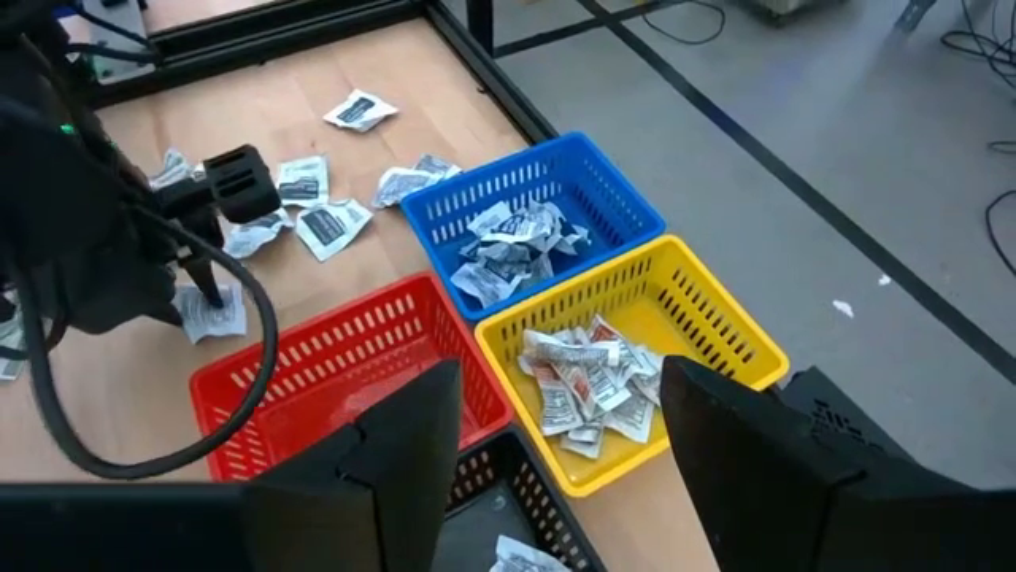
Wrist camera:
**Which is further into the scene, the black tray at pixel (x=505, y=501) or the white packet at pixel (x=329, y=223)?
(A) the black tray (B) the white packet**
B

**Determine whether the white packet at pixel (x=329, y=223) is narrower than 30 millimetres.
(A) Yes (B) No**
B

